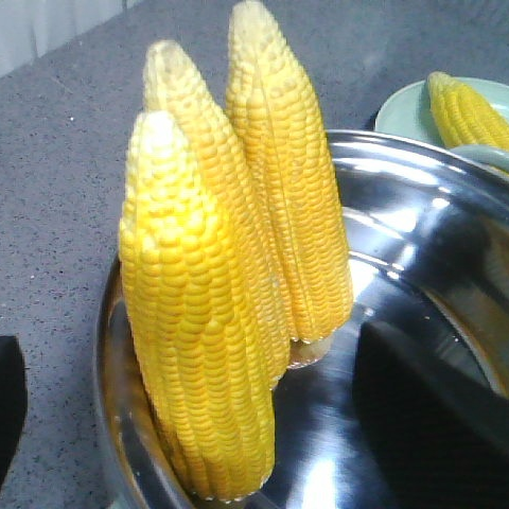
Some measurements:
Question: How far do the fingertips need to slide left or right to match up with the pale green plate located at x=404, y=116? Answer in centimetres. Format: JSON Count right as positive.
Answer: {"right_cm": 21.0}

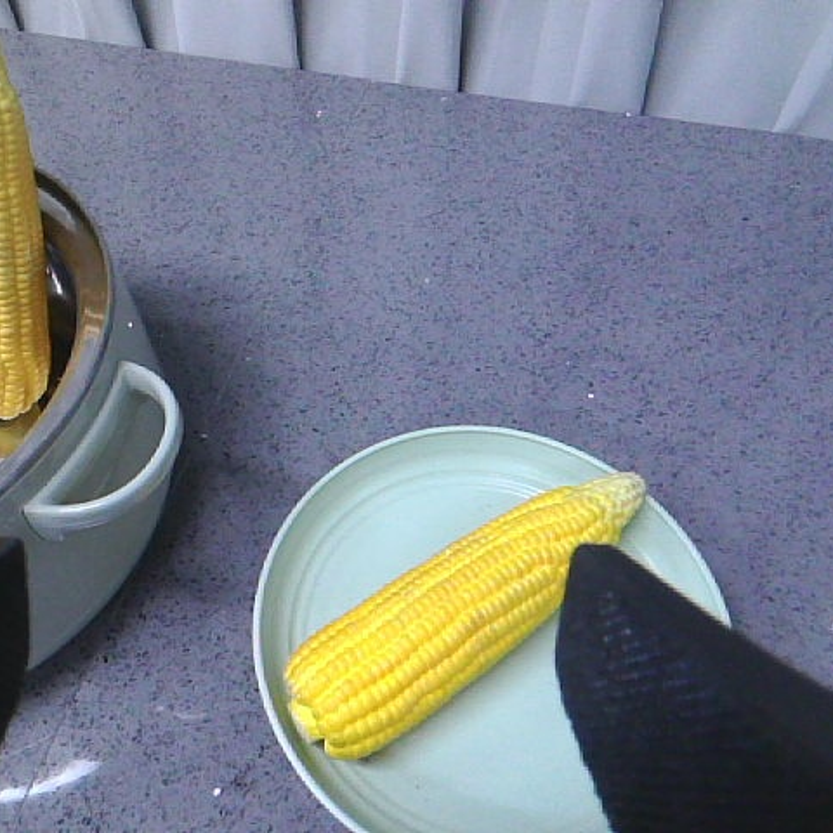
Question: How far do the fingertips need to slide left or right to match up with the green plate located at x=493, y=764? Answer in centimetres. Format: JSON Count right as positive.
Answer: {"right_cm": 7.8}

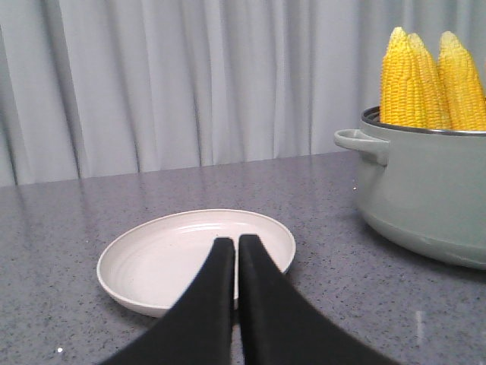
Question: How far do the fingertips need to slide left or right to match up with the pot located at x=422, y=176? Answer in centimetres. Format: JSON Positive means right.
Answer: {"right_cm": 17.3}

